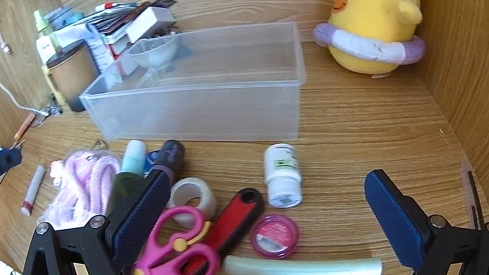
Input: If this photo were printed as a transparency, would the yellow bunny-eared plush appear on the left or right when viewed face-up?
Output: right
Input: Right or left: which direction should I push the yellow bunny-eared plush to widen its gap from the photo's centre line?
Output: right
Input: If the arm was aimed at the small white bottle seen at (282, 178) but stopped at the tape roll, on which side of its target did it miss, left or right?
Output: left
